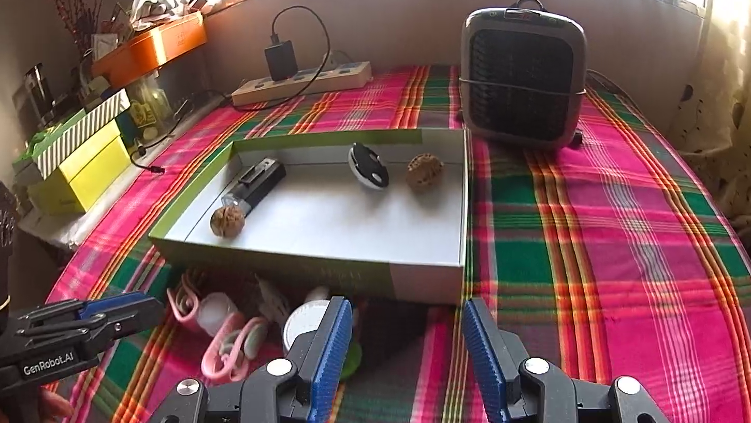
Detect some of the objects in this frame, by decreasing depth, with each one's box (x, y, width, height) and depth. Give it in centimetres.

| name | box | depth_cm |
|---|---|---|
| black power adapter | [264, 33, 34, 48] | 46.5 |
| glass jar | [126, 70, 48, 73] | 46.0 |
| white power strip | [231, 62, 141, 44] | 45.6 |
| black plastic device | [222, 158, 64, 58] | 26.6 |
| black white computer mouse | [348, 143, 41, 47] | 24.7 |
| green white cardboard box | [150, 129, 319, 176] | 23.9 |
| pink plastic clip | [166, 272, 41, 63] | 17.8 |
| white round lid | [282, 300, 47, 53] | 14.7 |
| pink plastic clip | [201, 312, 67, 71] | 14.6 |

